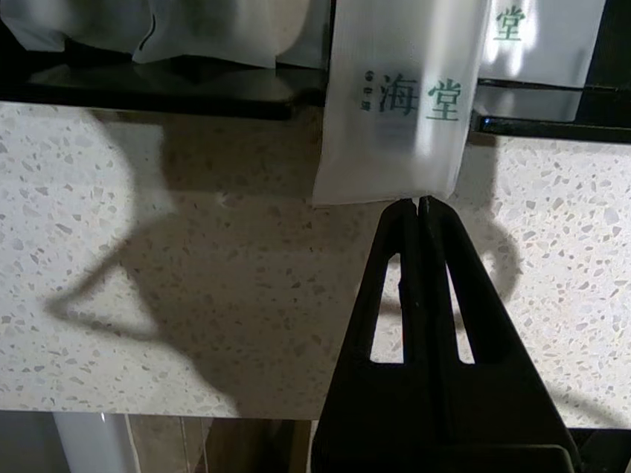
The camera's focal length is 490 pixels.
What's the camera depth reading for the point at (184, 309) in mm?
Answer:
205mm.
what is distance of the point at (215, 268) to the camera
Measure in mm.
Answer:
196mm.
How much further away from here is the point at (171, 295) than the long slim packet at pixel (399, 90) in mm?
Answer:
88mm.
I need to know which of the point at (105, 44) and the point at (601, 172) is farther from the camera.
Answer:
The point at (601, 172).
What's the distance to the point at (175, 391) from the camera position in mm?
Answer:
226mm.
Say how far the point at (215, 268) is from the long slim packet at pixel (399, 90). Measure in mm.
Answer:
110mm.
